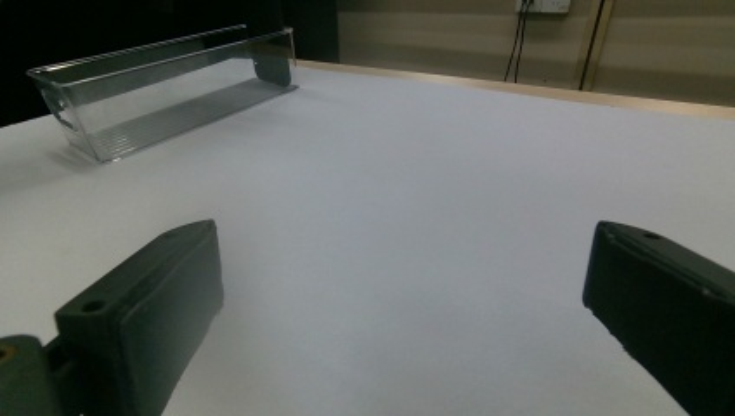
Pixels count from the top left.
Tell me the distance from the viewpoint to the point at (458, 65). Report lengths in millimeters. Tell me briefly.
Answer:
Depth: 1564 mm.
How much distance separates the camera from the point at (92, 262), in millimeters? Tell me briefly.
Answer:
I'd estimate 230 mm.
please estimate depth for the point at (163, 191)
Report lengths in millimeters. Tell me briefly.
Answer:
297 mm.
Would you say the point at (526, 66) lies more than 2000 mm from where the camera is? Yes or no?
Answer:
no
Depth difference? the point at (236, 39) vs. the point at (446, 271). Report lengths in millimeters. Tell me briefly.
Answer:
281 mm.
Any idea how far the point at (526, 66) is from the point at (163, 191), in millimeters? Tell me briefly.
Answer:
That's roughly 1471 mm.
depth of the point at (550, 35)
Report lengths in millimeters. Tell me briefly.
Answer:
1339 mm, roughly.
